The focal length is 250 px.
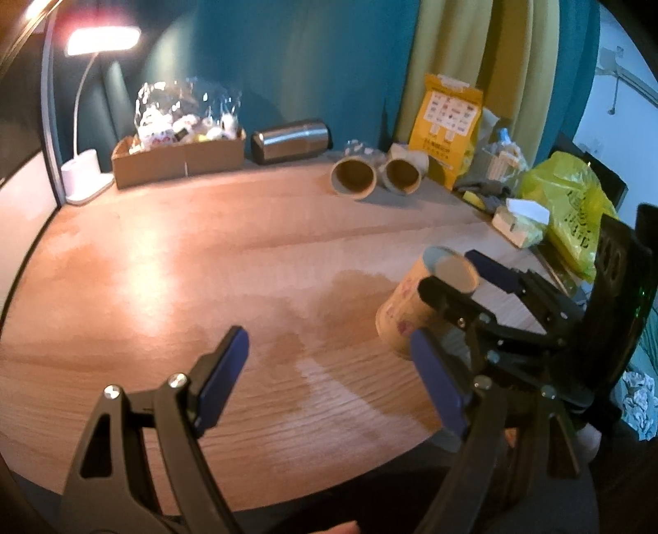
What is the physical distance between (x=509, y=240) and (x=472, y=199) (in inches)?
4.96

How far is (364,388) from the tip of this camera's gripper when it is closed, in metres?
0.083

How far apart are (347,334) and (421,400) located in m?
0.088

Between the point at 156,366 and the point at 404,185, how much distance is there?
484 millimetres

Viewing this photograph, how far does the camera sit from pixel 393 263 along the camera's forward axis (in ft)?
0.983

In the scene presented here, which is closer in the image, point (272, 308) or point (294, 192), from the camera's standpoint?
point (272, 308)

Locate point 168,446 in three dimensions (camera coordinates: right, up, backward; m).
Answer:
(-0.041, -0.046, -0.042)

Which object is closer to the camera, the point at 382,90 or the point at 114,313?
the point at 114,313

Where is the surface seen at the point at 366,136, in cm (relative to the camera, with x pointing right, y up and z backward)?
(10.2, 35.2, -60.8)

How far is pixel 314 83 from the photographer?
0.460 metres

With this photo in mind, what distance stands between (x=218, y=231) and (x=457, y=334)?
0.981 ft

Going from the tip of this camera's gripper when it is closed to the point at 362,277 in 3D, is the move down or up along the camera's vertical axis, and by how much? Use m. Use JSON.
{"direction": "up", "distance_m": 0.024}

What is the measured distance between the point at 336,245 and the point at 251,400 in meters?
0.203

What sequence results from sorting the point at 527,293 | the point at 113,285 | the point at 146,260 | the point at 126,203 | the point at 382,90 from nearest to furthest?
the point at 527,293 < the point at 113,285 < the point at 146,260 < the point at 126,203 < the point at 382,90

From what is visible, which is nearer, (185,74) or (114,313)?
(114,313)

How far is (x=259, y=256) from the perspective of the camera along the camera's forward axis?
26.9 cm

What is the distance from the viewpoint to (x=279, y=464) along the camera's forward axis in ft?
0.412

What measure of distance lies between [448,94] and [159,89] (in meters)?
0.605

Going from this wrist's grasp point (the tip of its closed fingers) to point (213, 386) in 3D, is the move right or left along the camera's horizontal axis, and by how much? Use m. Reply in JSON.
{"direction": "left", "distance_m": 0.039}

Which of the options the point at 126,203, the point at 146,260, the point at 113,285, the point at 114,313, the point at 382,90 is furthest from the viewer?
the point at 382,90

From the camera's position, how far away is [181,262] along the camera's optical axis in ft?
0.788

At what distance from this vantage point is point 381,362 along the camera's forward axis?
0.652 feet

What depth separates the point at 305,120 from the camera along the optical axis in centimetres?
47.7

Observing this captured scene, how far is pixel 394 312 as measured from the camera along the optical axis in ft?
0.669

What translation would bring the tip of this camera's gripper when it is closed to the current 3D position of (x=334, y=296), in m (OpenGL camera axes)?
(0.006, 0.006, -0.115)

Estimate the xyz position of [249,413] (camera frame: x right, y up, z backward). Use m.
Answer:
(-0.055, -0.102, -0.149)

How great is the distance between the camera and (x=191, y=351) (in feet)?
0.569
